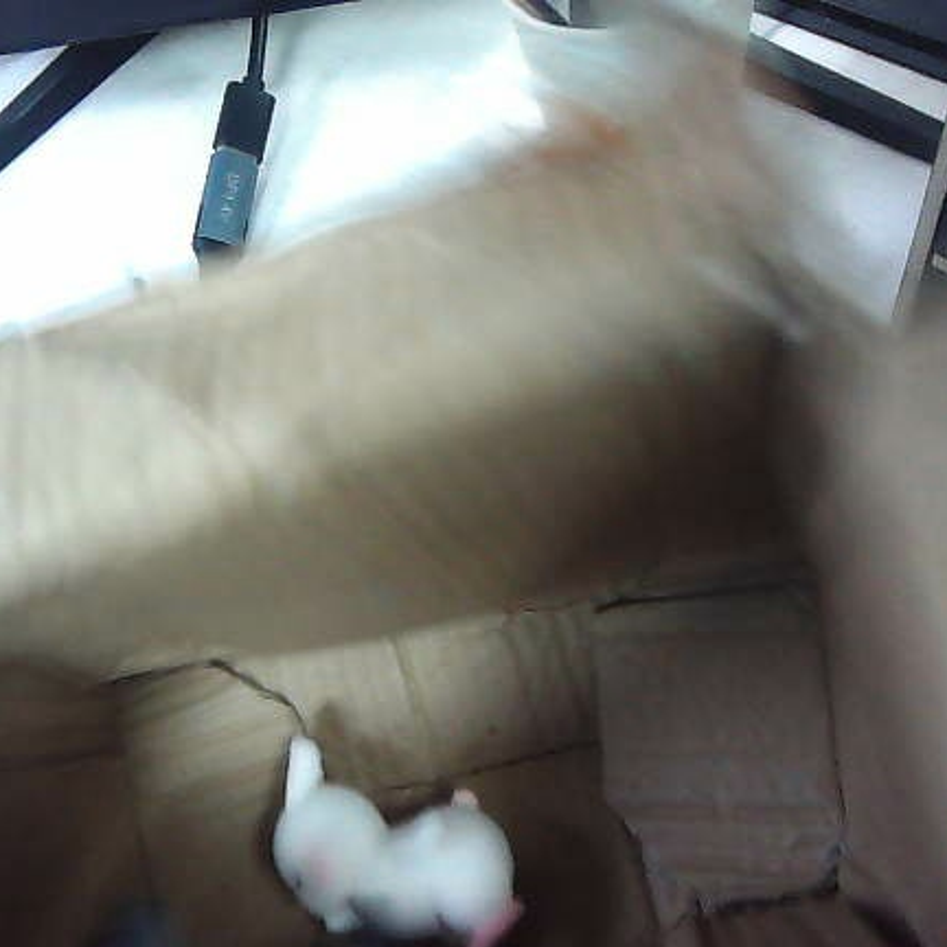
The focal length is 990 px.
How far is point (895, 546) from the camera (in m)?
0.117
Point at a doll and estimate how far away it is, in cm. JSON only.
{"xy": [391, 862], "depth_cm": 24.5}
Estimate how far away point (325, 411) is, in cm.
16.1
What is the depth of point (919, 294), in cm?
27.5
